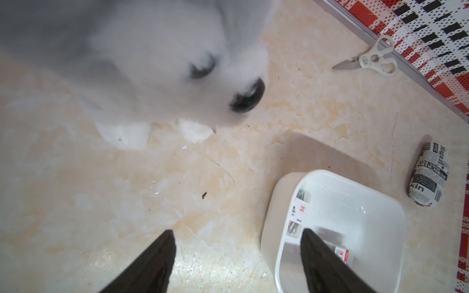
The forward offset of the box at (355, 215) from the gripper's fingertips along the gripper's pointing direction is 7 inches.
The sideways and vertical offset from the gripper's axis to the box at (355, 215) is 9 inches to the right and 7 inches down.
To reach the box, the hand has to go right.
